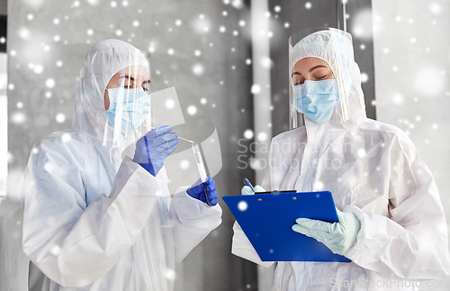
distance camera the blue face mask at pixel (128, 107)
Report lengths in cm.
The camera is 106.2 centimeters from the blue face mask at pixel (128, 107).
Can you tell how far the face shield at pixel (114, 95) is from the camera (cm)?
It's roughly 107.6 centimeters from the lens.
Whats the length of the blue clipboard
Report lengths in cm.
Best guess, 36.2 centimeters.
Can the hand, opened 18 centimeters, get around the blue latex glove at pixel (331, 231)?
yes
